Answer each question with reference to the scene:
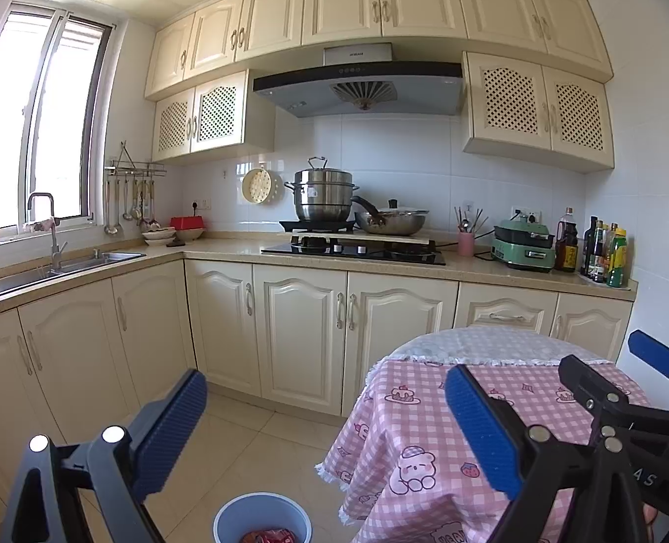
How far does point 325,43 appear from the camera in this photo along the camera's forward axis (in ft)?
3.644

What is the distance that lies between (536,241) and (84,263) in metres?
1.937

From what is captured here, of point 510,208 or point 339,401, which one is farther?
point 510,208

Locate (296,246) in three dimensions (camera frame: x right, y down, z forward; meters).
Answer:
(-0.176, -0.117, 1.414)

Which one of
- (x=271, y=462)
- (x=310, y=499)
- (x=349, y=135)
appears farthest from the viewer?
(x=349, y=135)

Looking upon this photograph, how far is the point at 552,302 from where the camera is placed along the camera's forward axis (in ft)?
2.979

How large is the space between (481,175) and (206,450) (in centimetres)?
186.9

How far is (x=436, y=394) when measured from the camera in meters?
0.437

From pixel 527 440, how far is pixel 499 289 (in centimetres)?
104.6

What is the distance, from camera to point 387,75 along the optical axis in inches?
39.59

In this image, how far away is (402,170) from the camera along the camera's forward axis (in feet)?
5.039

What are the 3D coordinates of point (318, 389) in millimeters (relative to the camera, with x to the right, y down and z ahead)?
(-69, 521, 1273)

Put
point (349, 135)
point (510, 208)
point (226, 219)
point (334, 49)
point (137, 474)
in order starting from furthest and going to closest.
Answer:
point (226, 219) → point (349, 135) → point (510, 208) → point (334, 49) → point (137, 474)

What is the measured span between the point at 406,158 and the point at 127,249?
1688 mm

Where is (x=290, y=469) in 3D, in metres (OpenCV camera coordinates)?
(-0.171, 0.788, 1.015)

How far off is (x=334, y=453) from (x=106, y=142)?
1903 millimetres

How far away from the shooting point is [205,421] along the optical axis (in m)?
1.259

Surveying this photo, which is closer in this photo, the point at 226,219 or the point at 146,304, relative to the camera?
the point at 146,304

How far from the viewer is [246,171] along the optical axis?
1.806 m

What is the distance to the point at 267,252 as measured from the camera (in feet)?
4.210

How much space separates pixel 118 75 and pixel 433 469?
7.397ft

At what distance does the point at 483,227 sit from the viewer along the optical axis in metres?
1.420

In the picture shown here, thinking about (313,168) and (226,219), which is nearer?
(313,168)
